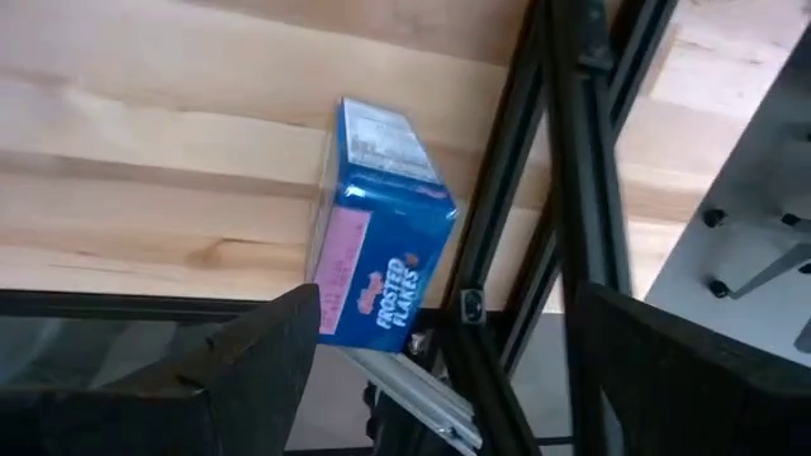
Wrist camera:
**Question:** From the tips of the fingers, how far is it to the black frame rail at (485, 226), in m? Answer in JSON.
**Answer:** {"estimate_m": 0.177}

